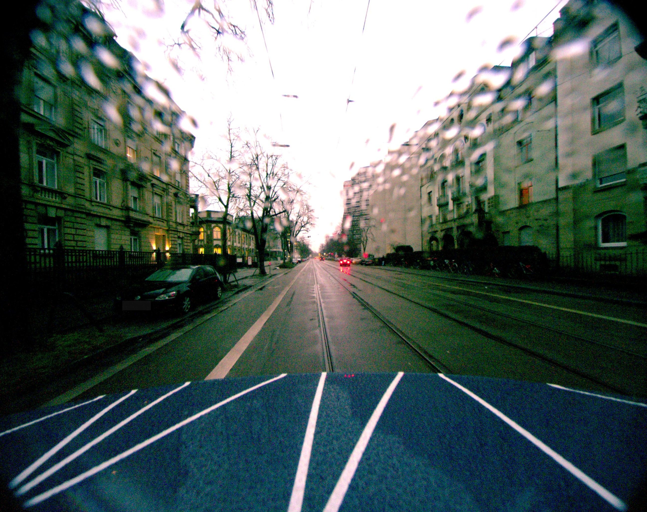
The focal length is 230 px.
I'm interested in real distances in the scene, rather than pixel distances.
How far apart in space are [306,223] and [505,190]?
35393mm

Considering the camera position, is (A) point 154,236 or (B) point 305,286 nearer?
(B) point 305,286

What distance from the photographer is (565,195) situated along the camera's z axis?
15277mm

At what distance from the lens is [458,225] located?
938 inches

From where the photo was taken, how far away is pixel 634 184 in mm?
12205

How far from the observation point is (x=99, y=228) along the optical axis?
15960 mm

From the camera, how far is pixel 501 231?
816 inches

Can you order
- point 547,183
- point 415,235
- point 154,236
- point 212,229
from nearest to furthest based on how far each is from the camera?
1. point 547,183
2. point 154,236
3. point 212,229
4. point 415,235

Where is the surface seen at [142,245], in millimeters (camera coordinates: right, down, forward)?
(-15742, -1146, 19661)

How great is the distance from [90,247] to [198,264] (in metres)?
6.38

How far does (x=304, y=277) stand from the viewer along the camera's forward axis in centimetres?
1889

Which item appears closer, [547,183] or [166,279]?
[166,279]

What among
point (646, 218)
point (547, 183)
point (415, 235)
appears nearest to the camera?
point (646, 218)

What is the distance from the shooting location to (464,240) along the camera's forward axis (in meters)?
25.6

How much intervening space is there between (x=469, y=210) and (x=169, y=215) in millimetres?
31243

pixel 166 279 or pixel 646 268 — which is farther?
pixel 646 268

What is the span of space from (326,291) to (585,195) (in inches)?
696

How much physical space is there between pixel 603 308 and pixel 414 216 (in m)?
36.9

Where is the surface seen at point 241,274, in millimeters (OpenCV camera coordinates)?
(-8624, 1593, 23429)

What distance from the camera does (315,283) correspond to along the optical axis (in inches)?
559

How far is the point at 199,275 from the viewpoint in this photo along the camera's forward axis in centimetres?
819

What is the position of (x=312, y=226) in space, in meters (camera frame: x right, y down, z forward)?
(-2.84, -7.48, 52.70)

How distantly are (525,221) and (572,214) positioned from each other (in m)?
3.47
